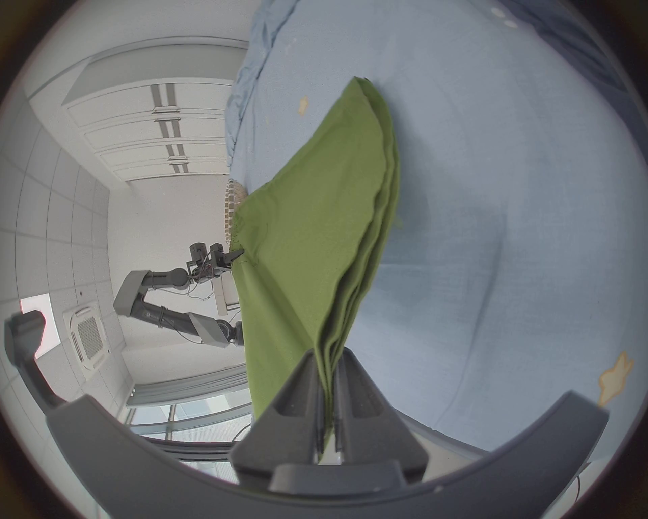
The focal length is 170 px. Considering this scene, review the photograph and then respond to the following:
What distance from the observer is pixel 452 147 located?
8.6cm

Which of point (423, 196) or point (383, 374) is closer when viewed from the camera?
point (423, 196)

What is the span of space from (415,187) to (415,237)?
0.037m

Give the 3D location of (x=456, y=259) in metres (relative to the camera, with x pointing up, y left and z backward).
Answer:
(0.001, -0.089, -0.098)

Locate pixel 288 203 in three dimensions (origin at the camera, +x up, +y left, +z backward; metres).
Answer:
(0.085, 0.051, -0.252)

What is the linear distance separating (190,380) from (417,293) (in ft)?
14.229

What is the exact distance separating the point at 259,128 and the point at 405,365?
64.1 centimetres

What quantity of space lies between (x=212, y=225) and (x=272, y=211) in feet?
10.597

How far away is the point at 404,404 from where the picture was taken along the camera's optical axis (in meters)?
0.137

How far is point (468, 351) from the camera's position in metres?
0.092

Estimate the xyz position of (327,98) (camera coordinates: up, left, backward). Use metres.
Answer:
(0.212, -0.006, -0.178)

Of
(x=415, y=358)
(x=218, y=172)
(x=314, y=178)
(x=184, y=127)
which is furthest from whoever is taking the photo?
(x=218, y=172)

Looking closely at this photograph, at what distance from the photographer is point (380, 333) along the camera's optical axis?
163 millimetres

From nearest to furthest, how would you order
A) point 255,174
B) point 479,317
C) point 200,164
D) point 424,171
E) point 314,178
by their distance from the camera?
point 479,317
point 424,171
point 314,178
point 255,174
point 200,164

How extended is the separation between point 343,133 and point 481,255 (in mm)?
157

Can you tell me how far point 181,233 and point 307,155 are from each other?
3504 mm

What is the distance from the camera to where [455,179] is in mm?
90

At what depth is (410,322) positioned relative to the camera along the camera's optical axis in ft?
0.438

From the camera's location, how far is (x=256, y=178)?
0.486 metres

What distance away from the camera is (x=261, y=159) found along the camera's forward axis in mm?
429

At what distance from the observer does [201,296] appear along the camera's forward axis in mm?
2996

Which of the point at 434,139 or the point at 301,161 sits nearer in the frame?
the point at 434,139

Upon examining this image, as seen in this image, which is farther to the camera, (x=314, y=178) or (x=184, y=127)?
(x=184, y=127)
